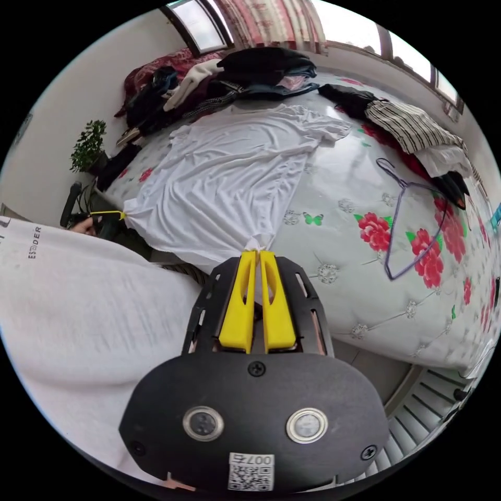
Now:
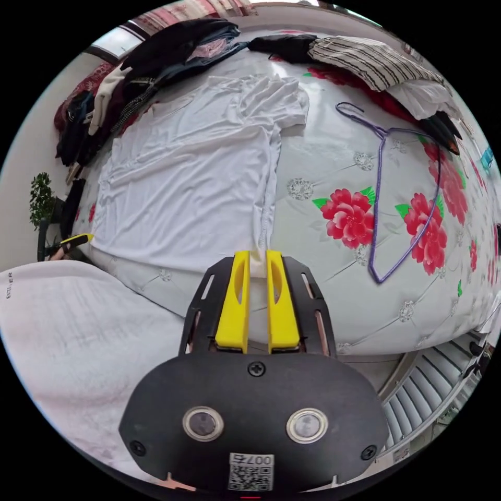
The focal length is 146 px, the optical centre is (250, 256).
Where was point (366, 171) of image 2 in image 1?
[389, 207]
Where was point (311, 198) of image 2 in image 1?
[352, 212]
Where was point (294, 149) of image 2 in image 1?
[345, 181]
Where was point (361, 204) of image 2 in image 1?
[382, 225]
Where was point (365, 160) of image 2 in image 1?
[389, 199]
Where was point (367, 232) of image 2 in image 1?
[385, 243]
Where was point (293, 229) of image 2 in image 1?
[339, 228]
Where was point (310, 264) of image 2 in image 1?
[347, 253]
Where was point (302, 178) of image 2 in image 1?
[348, 200]
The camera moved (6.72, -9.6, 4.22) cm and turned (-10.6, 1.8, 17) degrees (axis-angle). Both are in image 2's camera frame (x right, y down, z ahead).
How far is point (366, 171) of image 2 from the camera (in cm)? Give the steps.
Same point in image 1: (389, 207)
Lens distortion: too large to triangulate
Estimated depth: about 14.0 cm
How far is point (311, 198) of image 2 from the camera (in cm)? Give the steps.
Same point in image 1: (352, 212)
Lens distortion: too large to triangulate
Estimated depth: about 16.0 cm
